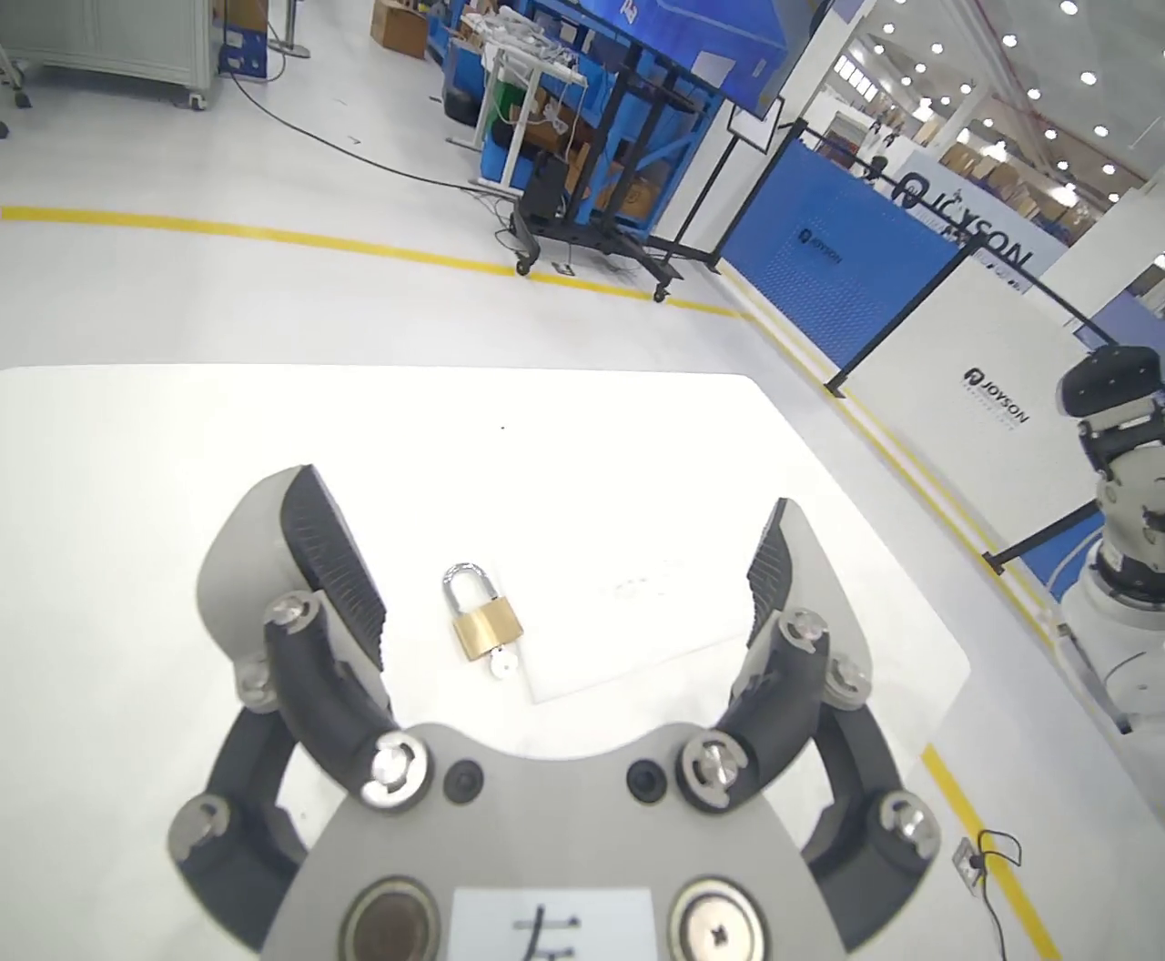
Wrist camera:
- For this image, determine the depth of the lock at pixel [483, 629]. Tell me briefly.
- 326 millimetres.
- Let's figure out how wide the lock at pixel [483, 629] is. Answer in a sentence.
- My estimate is 45 millimetres.
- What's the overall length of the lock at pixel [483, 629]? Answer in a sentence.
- It comes to about 95 millimetres.
